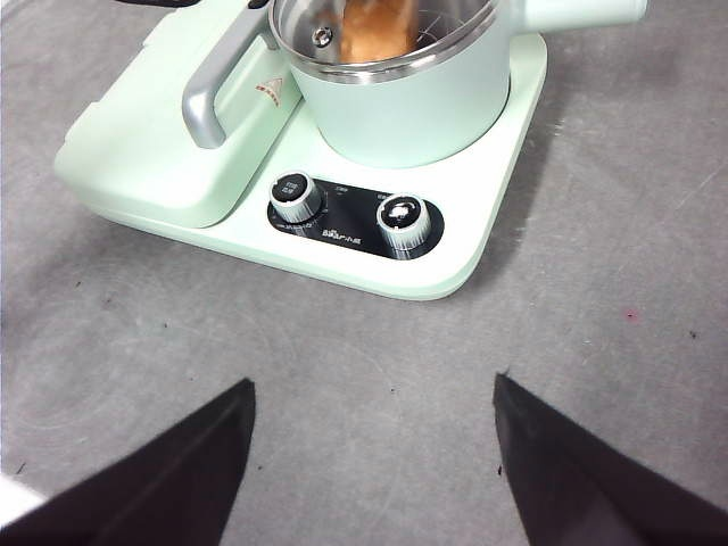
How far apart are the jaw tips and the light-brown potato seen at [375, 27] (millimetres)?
283
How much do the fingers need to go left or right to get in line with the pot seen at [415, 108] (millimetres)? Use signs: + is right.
27
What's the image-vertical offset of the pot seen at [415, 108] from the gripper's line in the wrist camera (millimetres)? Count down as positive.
-50
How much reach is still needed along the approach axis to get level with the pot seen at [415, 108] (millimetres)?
239
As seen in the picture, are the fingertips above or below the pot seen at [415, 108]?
below
